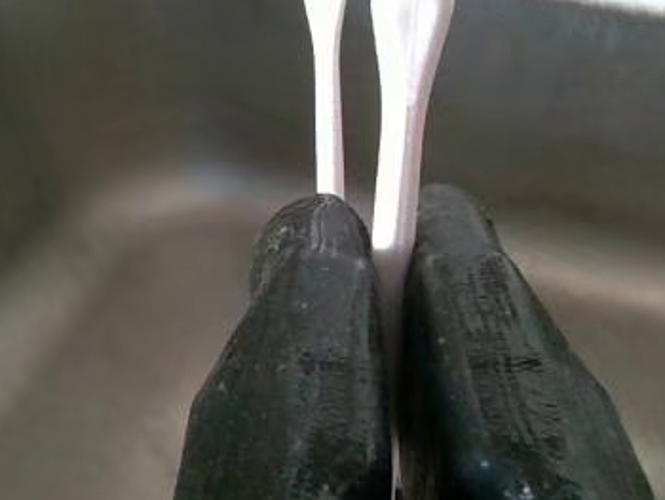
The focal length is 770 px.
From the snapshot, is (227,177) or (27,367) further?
(227,177)

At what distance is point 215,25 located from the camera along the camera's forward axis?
318 millimetres

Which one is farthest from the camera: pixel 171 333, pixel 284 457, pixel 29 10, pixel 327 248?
pixel 171 333

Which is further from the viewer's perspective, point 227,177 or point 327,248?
point 227,177

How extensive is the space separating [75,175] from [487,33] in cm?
19.9

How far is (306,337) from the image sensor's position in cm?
6.5

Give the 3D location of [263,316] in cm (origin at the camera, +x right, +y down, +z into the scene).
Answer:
(-0.6, 0.6, 7.0)

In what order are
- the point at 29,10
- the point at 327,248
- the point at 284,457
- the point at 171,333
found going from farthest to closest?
1. the point at 171,333
2. the point at 29,10
3. the point at 327,248
4. the point at 284,457

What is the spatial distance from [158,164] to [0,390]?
0.408ft

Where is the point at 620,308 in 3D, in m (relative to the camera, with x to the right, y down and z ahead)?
(0.123, 0.025, 0.336)

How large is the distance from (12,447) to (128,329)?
2.66 inches

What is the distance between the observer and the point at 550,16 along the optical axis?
263 millimetres

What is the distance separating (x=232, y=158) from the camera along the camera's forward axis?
367 mm

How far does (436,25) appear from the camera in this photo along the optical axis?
92 mm

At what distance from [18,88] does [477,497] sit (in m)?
0.301

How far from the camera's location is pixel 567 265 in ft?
1.115

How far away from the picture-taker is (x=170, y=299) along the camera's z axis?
354 millimetres

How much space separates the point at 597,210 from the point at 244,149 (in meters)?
0.162

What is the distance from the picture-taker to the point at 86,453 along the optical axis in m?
0.306

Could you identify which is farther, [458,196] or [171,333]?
[171,333]

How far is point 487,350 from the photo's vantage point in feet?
0.213

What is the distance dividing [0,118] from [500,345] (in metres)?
0.294

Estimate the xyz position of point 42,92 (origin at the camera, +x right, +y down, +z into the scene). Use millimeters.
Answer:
(-126, -68, 318)
